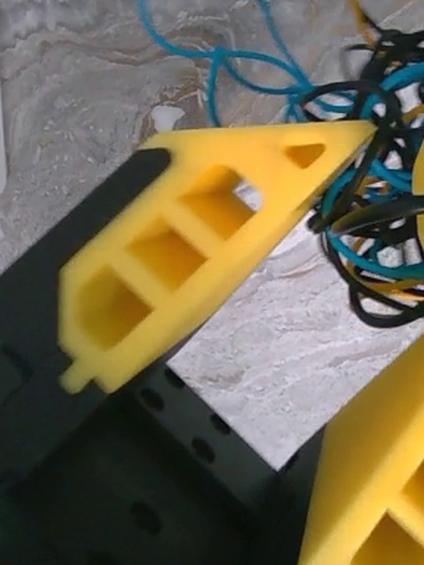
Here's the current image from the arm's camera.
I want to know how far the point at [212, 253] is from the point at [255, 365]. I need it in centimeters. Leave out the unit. 27.8
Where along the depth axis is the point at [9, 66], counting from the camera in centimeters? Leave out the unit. 35.0
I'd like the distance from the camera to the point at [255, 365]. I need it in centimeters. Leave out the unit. 36.3
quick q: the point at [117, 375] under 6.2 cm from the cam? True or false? False
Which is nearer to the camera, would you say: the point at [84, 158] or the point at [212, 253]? point at [212, 253]
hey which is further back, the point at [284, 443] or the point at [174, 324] point at [284, 443]
